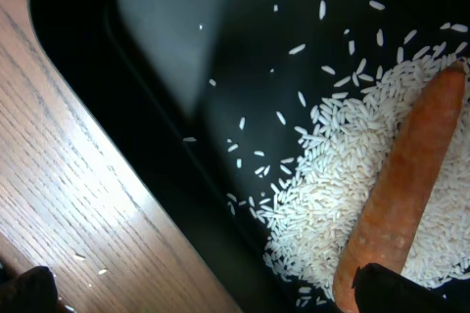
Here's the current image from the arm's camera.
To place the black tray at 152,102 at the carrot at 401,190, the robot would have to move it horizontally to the right in the image.
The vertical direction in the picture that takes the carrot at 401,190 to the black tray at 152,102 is up.
